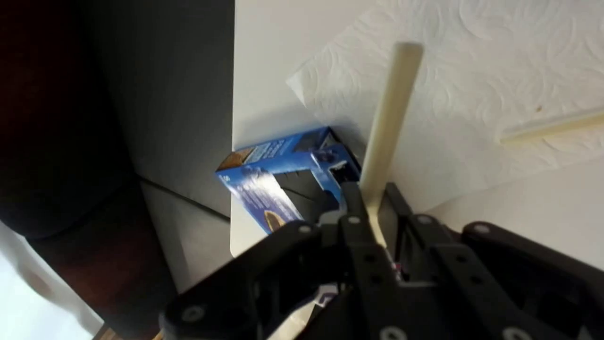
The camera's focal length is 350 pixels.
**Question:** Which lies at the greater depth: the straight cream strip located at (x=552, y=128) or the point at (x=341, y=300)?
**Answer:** The straight cream strip located at (x=552, y=128)

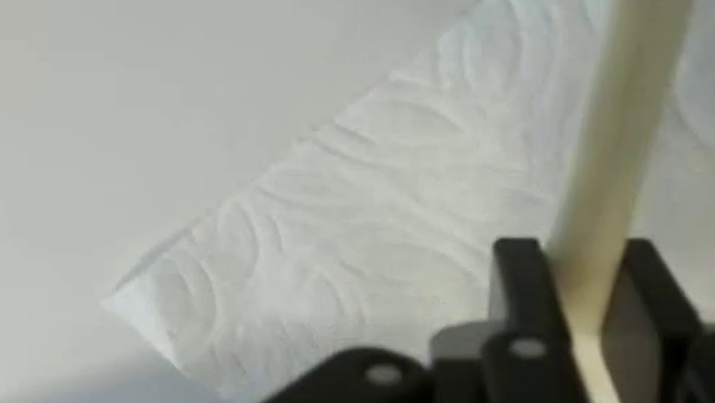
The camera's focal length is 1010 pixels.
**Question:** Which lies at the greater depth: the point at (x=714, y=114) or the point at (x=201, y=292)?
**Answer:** The point at (x=201, y=292)

